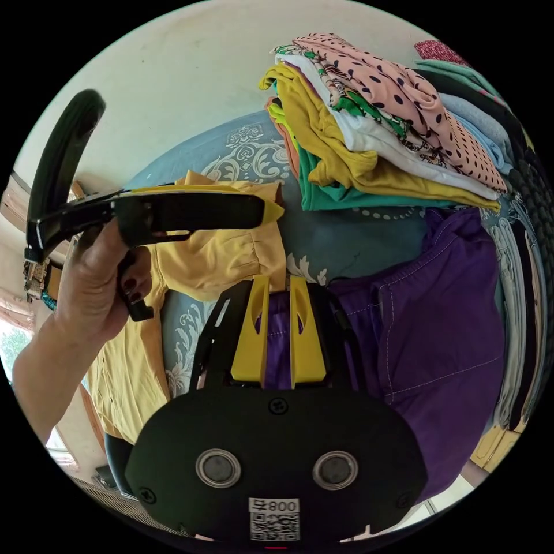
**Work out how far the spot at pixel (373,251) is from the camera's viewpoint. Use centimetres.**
18.4

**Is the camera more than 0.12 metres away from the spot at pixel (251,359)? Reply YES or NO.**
NO

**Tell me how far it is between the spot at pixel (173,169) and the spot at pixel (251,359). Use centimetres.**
55.9

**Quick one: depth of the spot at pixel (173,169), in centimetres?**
35.5

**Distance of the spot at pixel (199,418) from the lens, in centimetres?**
3.8

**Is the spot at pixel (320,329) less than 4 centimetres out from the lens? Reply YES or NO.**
NO

